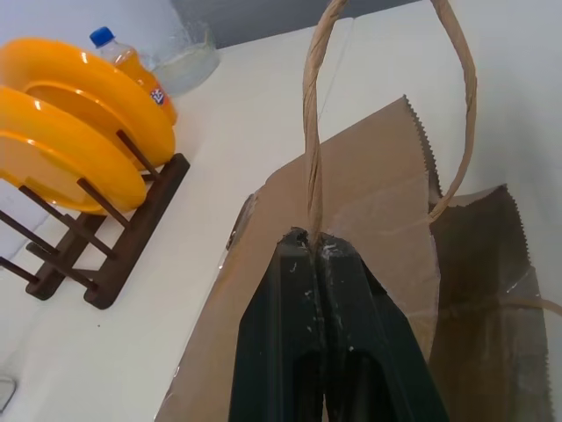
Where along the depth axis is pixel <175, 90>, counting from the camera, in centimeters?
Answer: Around 59.8cm.
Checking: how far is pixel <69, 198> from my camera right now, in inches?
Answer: Around 15.2in.
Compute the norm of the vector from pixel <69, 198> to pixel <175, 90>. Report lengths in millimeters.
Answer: Around 294mm.
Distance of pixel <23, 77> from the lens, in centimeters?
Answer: Around 31.7cm.
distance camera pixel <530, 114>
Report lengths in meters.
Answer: Around 0.294m.
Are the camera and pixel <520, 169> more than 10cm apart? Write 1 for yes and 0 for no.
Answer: 1
